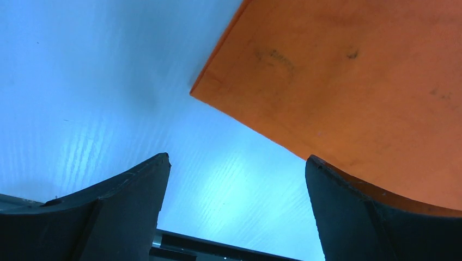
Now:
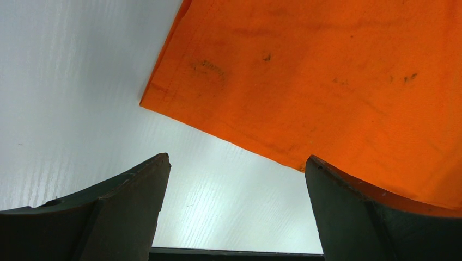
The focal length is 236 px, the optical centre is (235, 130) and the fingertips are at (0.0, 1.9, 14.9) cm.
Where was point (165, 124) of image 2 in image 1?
[214, 116]
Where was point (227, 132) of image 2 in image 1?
[282, 136]
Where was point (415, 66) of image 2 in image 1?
out of view
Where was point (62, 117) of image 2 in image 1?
[108, 96]
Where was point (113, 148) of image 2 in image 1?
[155, 134]
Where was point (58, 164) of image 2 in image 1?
[99, 144]
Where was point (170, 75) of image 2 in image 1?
[230, 63]
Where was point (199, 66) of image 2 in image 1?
[266, 56]
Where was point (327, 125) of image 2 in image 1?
[405, 143]
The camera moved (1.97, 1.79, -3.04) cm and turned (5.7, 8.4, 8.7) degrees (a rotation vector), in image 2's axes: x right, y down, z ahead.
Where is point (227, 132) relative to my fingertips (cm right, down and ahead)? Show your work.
In image 1: (282, 136)
Lens distortion: small
Corrected for the turn = (282, 136) rotated by (-5.7, -8.4, -8.7) degrees = (249, 155)
Disparity in y = 155 - 132 = 23 px
Pixels from centre = 155 - 130 = 25 px
Depth = (focal length * move down - pixels from centre * move ahead) / disparity = (236 * 1.79 - 25 * (-3.04)) / 23 = (422.44 - (-76)) / 23 = 498.44 / 23 = 21.7 cm
Right of the camera = (x - centre x) * depth / focal length = (227 - 235) * 21.7 / 236 = -0.7 cm
Down from the camera = (y - centre y) * depth / focal length = (132 - 130) * 21.7 / 236 = 0.2 cm
From the fingertips = (right, down, depth) - fingertips = (-0.7, 0.2, 21.7) - (0.0, 1.9, 14.9) = (-0.7, -1.7, 6.8) cm
Would the fingertips close on that exact spot? no
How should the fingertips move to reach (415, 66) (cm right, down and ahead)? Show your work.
In image 1: out of view, so can't triangulate
Depth by eye ~ 24.0 cm
Right of the camera ~ 18.6 cm
Down from the camera ~ -6.7 cm
From the fingertips = (right, down, depth) - fingertips = (18.6, -6.7, 24.0) - (0.0, 1.9, 14.9) = (18.6, -8.6, 9.1) cm
Would the fingertips close on that exact spot? no
